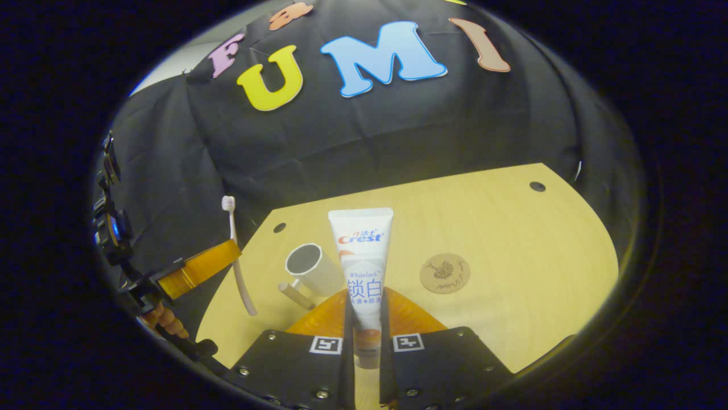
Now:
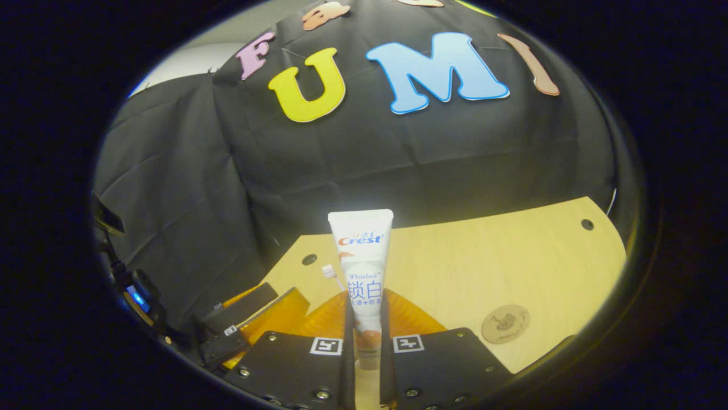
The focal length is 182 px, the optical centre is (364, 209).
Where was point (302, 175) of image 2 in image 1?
[267, 159]
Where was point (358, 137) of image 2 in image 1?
[318, 118]
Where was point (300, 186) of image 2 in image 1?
[266, 170]
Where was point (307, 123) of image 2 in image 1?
[271, 111]
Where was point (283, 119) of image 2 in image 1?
[250, 110]
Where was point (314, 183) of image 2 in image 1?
[279, 166]
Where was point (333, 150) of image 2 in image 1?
[295, 132]
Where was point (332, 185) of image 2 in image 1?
[297, 167]
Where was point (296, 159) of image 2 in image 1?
[260, 144]
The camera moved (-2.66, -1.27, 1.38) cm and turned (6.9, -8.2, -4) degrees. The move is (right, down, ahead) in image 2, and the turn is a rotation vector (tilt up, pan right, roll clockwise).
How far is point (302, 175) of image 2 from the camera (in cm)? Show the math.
In image 1: (267, 159)
Lens distortion: too large to triangulate
Depth by eye ≈ 64.6 cm
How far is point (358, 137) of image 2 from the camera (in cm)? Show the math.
In image 1: (318, 118)
Lens distortion: too large to triangulate
Depth by eye ≈ 51.8 cm
